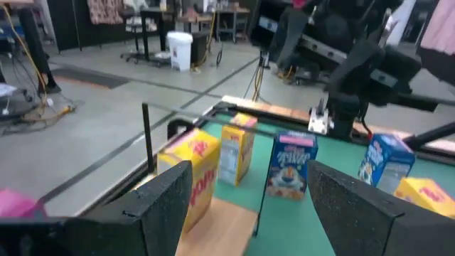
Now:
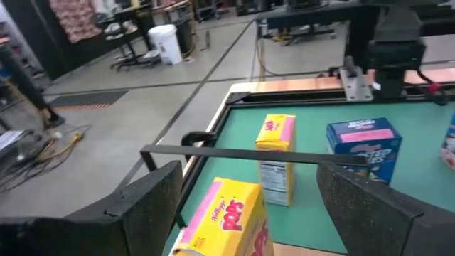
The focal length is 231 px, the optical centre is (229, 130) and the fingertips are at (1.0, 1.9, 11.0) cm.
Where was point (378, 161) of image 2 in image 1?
[301, 163]
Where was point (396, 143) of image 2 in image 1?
[314, 151]
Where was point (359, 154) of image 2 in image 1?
[289, 153]
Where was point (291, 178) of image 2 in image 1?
[241, 165]
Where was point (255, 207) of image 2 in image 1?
[213, 152]
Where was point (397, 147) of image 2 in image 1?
[314, 154]
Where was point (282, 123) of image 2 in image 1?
[246, 121]
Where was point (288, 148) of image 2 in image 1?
[243, 137]
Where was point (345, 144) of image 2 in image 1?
[281, 143]
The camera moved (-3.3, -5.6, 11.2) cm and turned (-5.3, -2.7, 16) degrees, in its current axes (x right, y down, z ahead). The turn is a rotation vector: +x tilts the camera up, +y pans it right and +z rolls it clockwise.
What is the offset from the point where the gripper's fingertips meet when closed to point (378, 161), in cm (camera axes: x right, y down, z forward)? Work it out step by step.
In image 1: (301, 163)
Lens distortion: small
Without the rotation = (301, 163) rotated by (5.3, 2.7, -16) degrees = (316, 119)
Disparity in x = 316 - 378 = -62 px
Pixels from centre = 316 - 229 = 87 px
Depth = (focal length * move right - pixels from centre * move ahead) / disparity = (231 * (-3.3) - 87 * 11.2) / (-62) = (-762.3 - 974.4) / (-62) = -1736.7 / (-62) = 28.0 cm
Right of the camera ~ 18.2 cm
Down from the camera ~ 3.9 cm
From the fingertips = (right, down, depth) - fingertips = (18.2, 3.9, 28.0) - (1.0, 1.9, 11.0) = (17.2, 2.0, 17.0) cm
Between the fingers? no
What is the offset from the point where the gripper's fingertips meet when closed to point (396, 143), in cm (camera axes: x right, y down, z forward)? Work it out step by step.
In image 1: (314, 151)
Lens distortion: small
Without the rotation = (314, 151) rotated by (5.3, 2.7, -16) degrees = (326, 104)
Disparity in x = 326 - 396 = -70 px
Pixels from centre = 326 - 229 = 97 px
Depth = (focal length * move right - pixels from centre * move ahead) / disparity = (231 * (-3.3) - 97 * 11.2) / (-70) = (-762.3 - 1086.4) / (-70) = -1848.7 / (-70) = 26.4 cm
Right of the camera ~ 19.3 cm
Down from the camera ~ 1.5 cm
From the fingertips = (right, down, depth) - fingertips = (19.3, 1.5, 26.4) - (1.0, 1.9, 11.0) = (18.3, -0.4, 15.4) cm
Between the fingers? no
